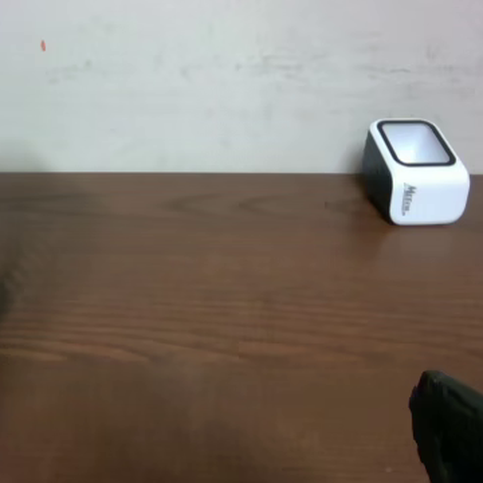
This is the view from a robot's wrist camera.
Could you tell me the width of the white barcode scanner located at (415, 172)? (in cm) approximately 11.5 cm
